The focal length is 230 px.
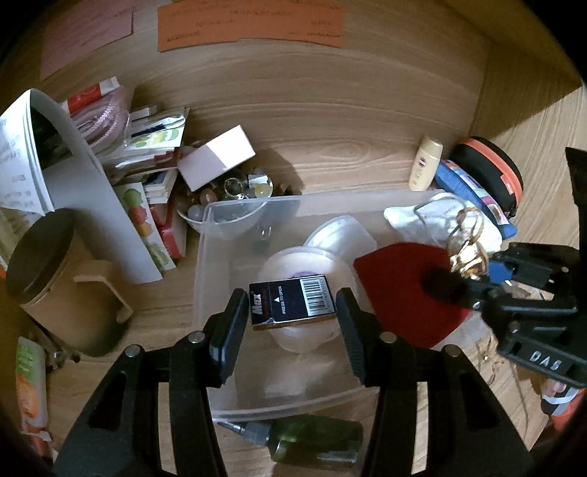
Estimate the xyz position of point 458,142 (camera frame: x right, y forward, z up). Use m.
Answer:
(0.312, 0.317, 0.181)

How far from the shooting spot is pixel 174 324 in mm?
174

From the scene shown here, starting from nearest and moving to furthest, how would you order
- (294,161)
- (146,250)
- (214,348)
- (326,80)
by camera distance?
1. (214,348)
2. (146,250)
3. (326,80)
4. (294,161)

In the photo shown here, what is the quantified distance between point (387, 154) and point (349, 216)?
203 millimetres

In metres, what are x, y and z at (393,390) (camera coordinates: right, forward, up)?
(0.028, 0.049, -0.043)

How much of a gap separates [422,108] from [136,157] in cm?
37.7

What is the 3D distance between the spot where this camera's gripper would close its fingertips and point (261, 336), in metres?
0.072

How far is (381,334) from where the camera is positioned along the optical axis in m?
0.074

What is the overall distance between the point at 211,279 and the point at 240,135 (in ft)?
0.413

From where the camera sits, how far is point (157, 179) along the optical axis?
0.159m

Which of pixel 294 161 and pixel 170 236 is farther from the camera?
pixel 294 161

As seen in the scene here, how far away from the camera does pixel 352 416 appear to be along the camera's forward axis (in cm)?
12.9

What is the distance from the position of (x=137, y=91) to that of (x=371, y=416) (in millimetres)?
380

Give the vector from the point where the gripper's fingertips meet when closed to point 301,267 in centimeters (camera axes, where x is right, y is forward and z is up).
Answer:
(0.5, 1.8, 1.5)

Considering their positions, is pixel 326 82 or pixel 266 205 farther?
pixel 326 82

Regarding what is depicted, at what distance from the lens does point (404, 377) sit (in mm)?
52

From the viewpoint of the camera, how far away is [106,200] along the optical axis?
0.123 m

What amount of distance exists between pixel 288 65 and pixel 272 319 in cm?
25.1

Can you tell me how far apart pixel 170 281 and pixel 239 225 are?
9.6cm

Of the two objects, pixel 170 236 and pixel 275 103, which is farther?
pixel 275 103

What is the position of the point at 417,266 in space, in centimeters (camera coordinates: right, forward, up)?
(8.0, 13.0, -1.9)

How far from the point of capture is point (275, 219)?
0.203 meters

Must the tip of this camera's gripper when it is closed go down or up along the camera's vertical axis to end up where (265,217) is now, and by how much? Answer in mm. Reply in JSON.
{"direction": "up", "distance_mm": 53}

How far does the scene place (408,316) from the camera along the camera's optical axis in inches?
4.58

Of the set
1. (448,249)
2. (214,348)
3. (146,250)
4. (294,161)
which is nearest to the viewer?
(214,348)

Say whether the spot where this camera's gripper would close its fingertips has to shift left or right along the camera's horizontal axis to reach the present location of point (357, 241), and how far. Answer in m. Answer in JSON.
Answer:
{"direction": "right", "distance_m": 0.051}

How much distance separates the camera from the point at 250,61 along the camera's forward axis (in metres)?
0.185
